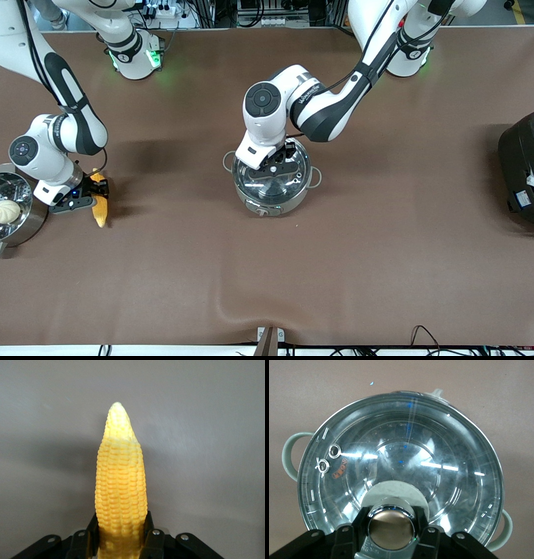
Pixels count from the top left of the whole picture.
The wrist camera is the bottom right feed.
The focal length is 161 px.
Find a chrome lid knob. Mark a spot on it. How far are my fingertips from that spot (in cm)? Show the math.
Where the fingertips would meet: pixel (392, 521), depth ≈ 16.4 cm
Chrome lid knob: pixel (391, 528), depth ≈ 13.5 cm
Forward = object depth − fingertip depth = 13.5 − 16.4 = -2.9 cm
Right of the fingertips ≈ 0.1 cm
Down from the fingertips ≈ -0.6 cm
Distance = √(forward² + right² + down²) = √((-2.9)² + 0.1² + (-0.6)²) = 3.0 cm
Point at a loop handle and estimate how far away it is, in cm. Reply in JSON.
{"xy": [289, 456], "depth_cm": 20.3}
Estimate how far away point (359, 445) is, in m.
0.19
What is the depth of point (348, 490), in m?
0.20
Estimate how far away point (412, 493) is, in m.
0.16
